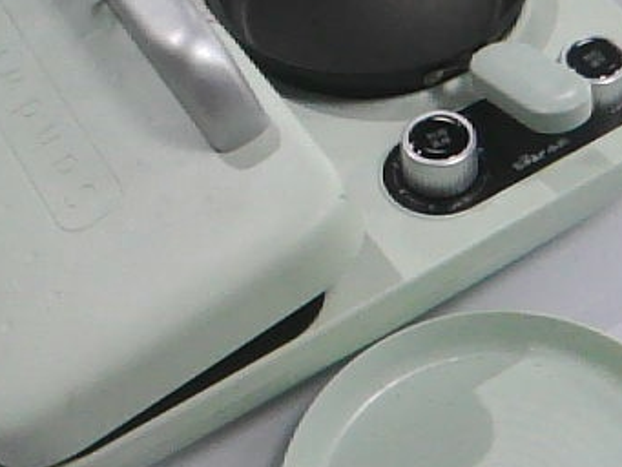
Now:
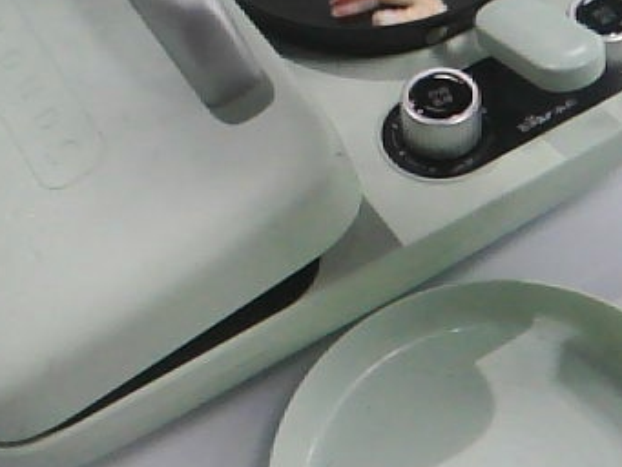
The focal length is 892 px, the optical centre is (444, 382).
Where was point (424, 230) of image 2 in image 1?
[423, 264]
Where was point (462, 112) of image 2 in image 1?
[459, 152]
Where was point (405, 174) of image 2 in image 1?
[406, 211]
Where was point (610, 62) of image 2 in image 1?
[599, 104]
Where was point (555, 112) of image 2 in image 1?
[548, 150]
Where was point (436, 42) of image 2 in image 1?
[434, 84]
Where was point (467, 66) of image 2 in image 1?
[463, 108]
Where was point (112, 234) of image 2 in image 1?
[128, 273]
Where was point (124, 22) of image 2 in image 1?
[139, 72]
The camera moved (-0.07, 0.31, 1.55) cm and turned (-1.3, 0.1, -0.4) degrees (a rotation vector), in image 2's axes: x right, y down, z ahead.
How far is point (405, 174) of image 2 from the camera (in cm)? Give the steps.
In image 1: (406, 211)
Lens distortion: small
Corrected for the turn = (406, 211) rotated by (1.3, -0.1, 0.4) degrees = (406, 190)
Disparity in y = 190 - 174 = 16 px
Pixels from centre = 190 - 382 = -192 px
Depth = (focal length × move down - pixels from centre × move ahead) / disparity = (892 × 0.31 - (-192) × 1.55) / 16 = (276.52 - (-297.6)) / 16 = 574.12 / 16 = 35.9 cm
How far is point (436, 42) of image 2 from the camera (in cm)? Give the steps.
In image 1: (434, 84)
Lens distortion: small
Corrected for the turn = (434, 84) rotated by (1.3, -0.1, 0.4) degrees = (435, 61)
Disparity in y = 61 - 42 = 19 px
Pixels from centre = 61 - 382 = -321 px
Depth = (focal length × move down - pixels from centre × move ahead) / disparity = (892 × 0.31 - (-321) × 1.55) / 19 = (276.52 - (-497.55)) / 19 = 774.07 / 19 = 40.7 cm
